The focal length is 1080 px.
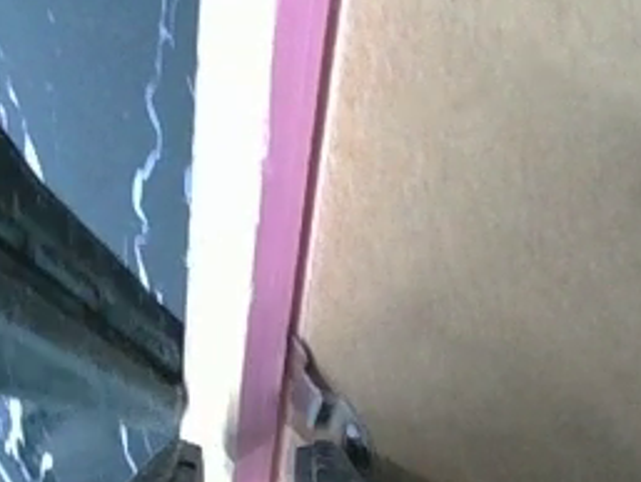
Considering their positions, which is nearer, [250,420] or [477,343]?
[477,343]

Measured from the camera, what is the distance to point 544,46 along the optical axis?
9.7cm

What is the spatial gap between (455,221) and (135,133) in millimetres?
98

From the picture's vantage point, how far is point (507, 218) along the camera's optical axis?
0.350 ft

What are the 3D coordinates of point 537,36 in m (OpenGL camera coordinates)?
(0.019, 0.018, -0.097)

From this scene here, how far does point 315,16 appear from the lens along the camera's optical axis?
120mm

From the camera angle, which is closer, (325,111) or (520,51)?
(520,51)

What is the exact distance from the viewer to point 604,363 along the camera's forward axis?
101 mm

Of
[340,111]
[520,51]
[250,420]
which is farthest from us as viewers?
[250,420]

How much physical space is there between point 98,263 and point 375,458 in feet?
0.153

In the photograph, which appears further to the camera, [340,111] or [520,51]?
[340,111]

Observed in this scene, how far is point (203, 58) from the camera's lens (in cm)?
13.0

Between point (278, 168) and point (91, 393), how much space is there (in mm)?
46

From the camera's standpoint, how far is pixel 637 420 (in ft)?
0.327

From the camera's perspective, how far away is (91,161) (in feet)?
0.718

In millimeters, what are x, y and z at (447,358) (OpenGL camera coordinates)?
(14, -13, -121)

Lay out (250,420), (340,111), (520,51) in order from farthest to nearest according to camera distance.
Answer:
(250,420)
(340,111)
(520,51)

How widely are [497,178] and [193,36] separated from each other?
7.9 centimetres

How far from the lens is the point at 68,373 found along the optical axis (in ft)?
0.482

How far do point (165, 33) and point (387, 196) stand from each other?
7.1 cm

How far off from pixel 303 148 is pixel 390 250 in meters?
0.017

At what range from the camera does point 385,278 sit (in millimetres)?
126

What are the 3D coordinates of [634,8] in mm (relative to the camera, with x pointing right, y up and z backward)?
(25, 18, -88)
